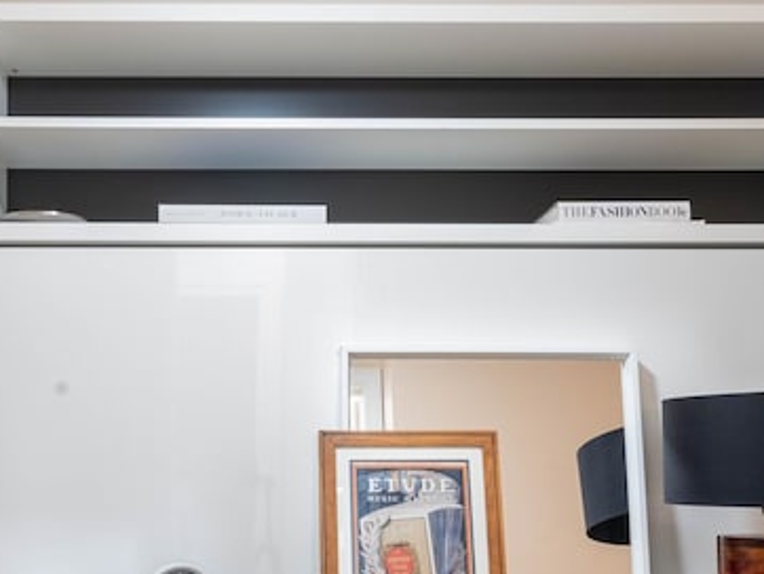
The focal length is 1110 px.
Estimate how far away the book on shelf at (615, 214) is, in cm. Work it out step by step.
Opposite edges: (543, 213), (692, 212)
Physical span ≈ 36.4 cm
Span in the image = √((692 - 543)² + (213 - 212)²) = 149 px
Depth = focal length · physical span / span in the image = 1110 · 36.4 / 149 = 271.2 cm
